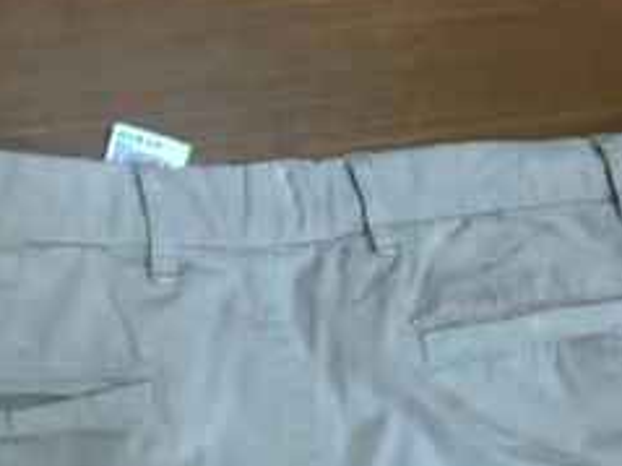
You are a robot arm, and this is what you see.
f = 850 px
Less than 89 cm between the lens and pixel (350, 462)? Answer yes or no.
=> yes
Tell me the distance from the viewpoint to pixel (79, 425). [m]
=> about 0.352 m
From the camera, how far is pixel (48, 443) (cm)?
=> about 34.6 cm
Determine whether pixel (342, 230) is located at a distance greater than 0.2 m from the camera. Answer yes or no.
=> yes
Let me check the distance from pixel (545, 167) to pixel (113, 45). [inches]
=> about 9.2 in
